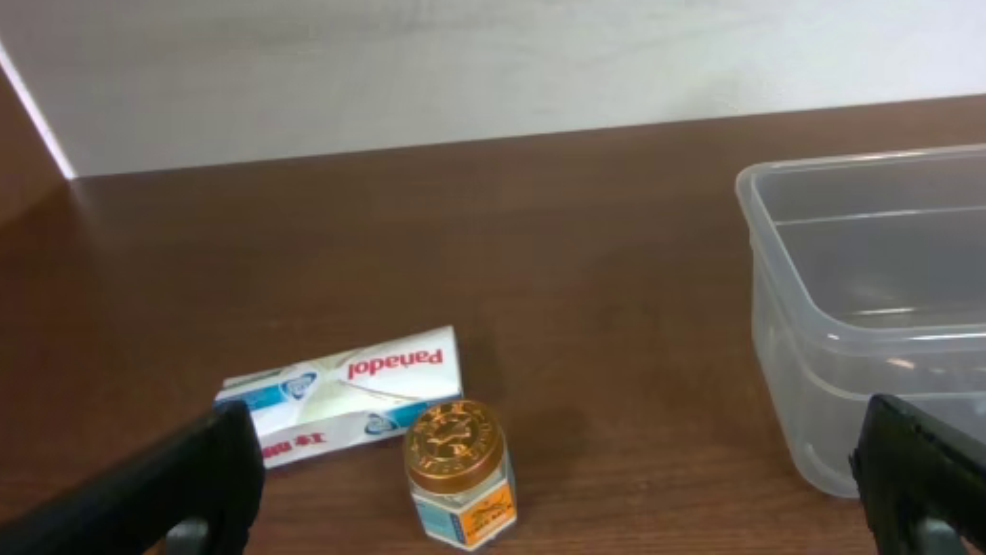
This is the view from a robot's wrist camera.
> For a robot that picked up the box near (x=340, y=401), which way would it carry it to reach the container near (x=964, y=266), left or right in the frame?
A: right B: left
A
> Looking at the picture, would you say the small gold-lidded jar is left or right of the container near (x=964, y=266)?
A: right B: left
B
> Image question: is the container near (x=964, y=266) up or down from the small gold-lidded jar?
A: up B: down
A
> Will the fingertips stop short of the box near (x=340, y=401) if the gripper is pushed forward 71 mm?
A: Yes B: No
A
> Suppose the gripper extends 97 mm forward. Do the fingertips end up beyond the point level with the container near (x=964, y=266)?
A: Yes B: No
B
